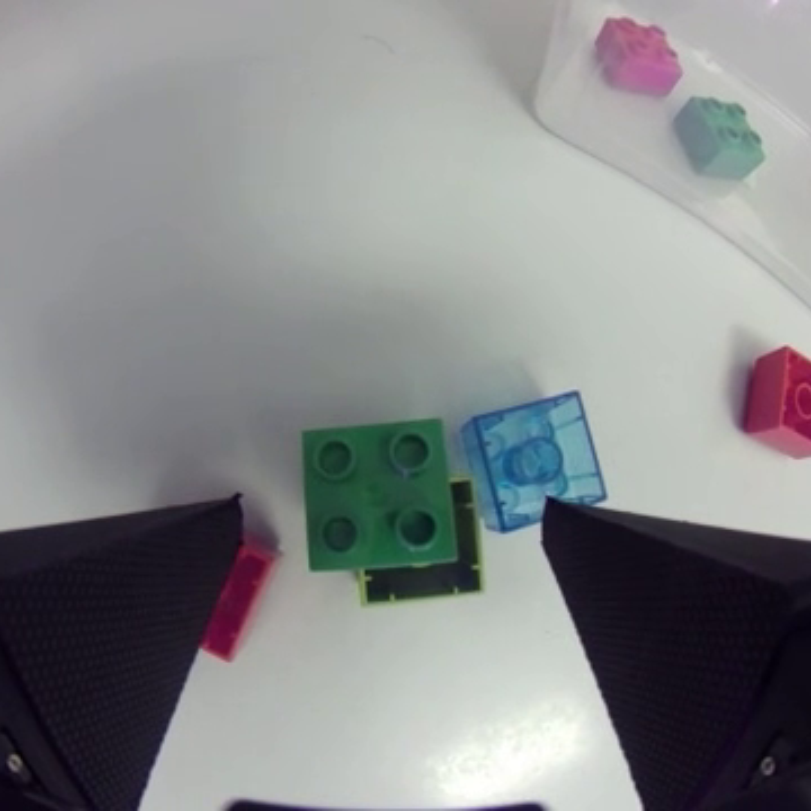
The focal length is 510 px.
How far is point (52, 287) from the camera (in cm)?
15.4
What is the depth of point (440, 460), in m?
0.108
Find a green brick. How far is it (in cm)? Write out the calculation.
Pixel: (377, 465)
Edge pixels: (306, 503), (447, 490)
Size in pixels = √((447 - 306)² + (503 - 490)²) = 142 px
True size ≈ 3.0 cm
Depth = focal length · true size / size in pixels = 510 · 3.0 / 142 = 10.8 cm
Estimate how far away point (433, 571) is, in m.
0.122
